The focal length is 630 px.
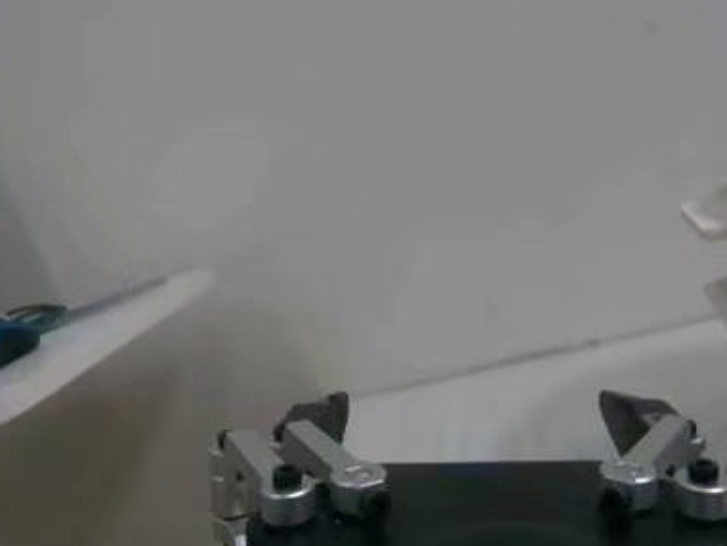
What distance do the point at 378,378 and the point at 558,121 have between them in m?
0.365

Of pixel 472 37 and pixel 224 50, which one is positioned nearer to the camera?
pixel 472 37

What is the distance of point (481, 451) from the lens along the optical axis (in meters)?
0.555

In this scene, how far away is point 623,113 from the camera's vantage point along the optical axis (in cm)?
62.4

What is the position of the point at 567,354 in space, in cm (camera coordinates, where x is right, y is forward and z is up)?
(23.0, 68.5, -9.1)

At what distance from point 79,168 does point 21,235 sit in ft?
0.390

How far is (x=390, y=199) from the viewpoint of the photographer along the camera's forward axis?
704 mm

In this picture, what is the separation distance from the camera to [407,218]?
70.6 centimetres

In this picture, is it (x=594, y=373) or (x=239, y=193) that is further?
(x=239, y=193)

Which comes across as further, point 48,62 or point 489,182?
point 48,62

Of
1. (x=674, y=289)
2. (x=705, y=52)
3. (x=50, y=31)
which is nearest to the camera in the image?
(x=705, y=52)

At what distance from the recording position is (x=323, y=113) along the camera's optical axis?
695 mm

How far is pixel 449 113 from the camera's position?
2.183 ft

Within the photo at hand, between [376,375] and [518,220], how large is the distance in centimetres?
25.2

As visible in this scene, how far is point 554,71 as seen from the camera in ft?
2.064

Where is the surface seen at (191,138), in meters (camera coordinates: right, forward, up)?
(-0.192, 0.736, 0.153)

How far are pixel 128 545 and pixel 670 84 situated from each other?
2.936ft

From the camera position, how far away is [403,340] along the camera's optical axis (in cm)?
74.5

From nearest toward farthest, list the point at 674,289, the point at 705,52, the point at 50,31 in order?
the point at 705,52, the point at 674,289, the point at 50,31

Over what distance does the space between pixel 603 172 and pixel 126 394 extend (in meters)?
0.644

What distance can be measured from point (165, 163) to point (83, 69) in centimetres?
13.6

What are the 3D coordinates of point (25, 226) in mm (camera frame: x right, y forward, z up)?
(-405, 812, 58)

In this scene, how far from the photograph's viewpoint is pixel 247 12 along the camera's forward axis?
685 millimetres
